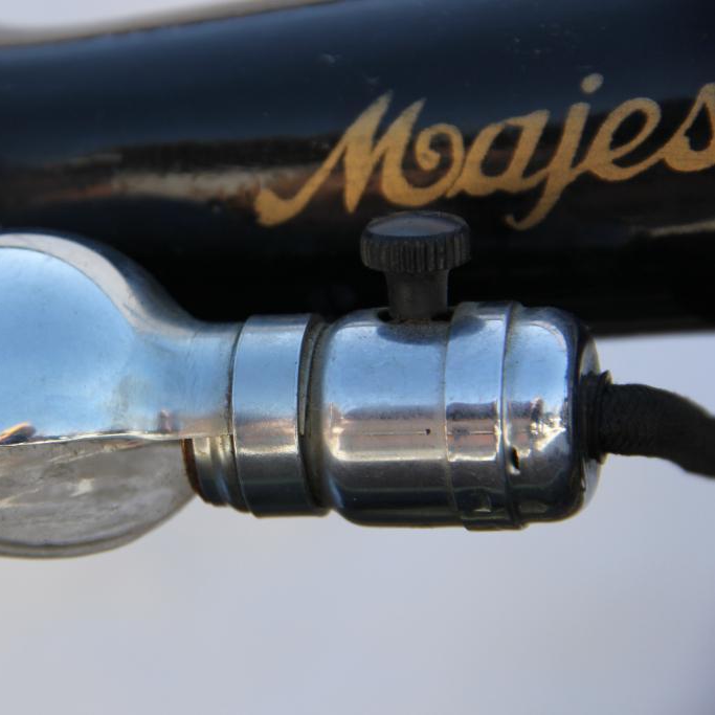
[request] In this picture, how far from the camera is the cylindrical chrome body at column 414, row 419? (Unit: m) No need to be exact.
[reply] Depth: 0.33 meters.
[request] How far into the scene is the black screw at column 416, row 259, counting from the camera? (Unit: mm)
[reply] Somewhere near 329 millimeters.
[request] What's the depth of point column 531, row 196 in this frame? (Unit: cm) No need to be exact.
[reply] Estimated at 35 centimeters.
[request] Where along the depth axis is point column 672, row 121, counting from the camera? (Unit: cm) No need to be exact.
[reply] The depth is 34 centimeters.
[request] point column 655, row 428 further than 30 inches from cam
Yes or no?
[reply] no
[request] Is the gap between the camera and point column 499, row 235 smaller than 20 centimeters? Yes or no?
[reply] no
